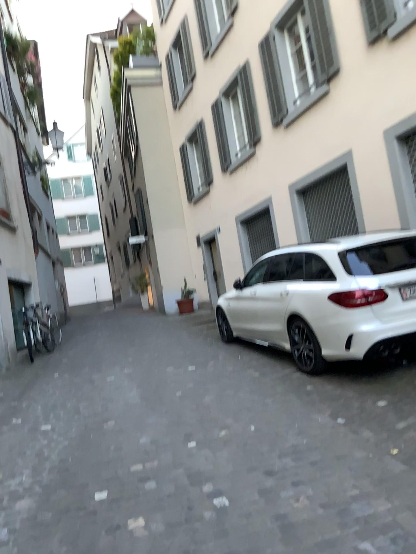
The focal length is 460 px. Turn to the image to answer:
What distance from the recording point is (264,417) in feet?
13.2

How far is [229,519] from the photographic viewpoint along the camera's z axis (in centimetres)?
248

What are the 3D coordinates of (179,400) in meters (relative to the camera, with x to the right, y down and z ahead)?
(-0.29, 1.36, 4.85)

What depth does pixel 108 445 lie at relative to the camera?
3787mm

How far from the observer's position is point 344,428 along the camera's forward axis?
3.56m

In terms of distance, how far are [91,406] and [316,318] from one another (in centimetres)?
258

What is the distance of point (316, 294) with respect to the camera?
4.83 metres

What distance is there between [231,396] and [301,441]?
143 cm

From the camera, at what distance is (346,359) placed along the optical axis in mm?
4480

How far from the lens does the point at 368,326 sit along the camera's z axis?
4254 millimetres

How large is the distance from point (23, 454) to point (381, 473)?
279cm

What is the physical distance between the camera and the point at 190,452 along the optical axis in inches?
136

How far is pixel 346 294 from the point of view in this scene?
4461mm

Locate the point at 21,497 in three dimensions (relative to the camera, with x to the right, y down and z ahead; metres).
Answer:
(-1.22, 1.50, 3.05)

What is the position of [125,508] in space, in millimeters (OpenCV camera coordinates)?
(-482, 1408, 2736)

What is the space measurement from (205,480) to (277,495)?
0.52 m
